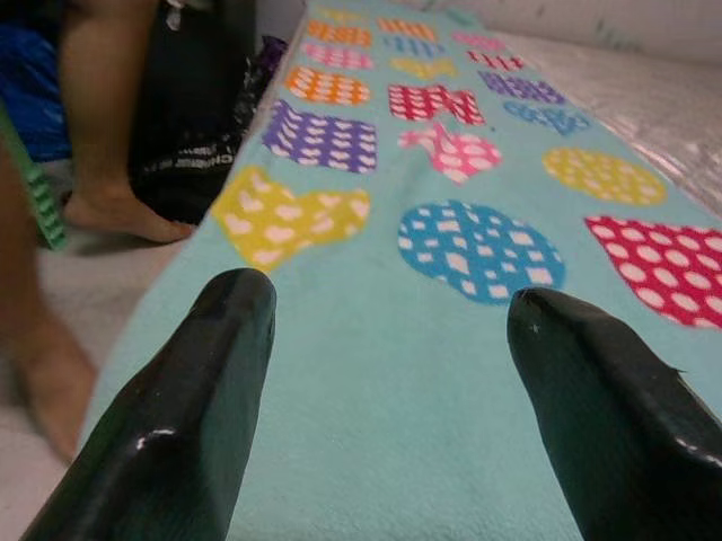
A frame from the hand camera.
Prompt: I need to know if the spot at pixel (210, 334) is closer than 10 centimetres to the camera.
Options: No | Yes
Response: Yes

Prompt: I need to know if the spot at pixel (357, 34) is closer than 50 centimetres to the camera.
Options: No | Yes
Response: No

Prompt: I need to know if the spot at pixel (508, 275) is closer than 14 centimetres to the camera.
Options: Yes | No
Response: No

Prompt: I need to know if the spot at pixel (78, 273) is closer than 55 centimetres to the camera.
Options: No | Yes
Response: No

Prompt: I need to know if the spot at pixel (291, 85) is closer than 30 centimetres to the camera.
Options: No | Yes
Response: No

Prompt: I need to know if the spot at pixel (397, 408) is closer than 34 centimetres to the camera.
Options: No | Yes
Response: Yes

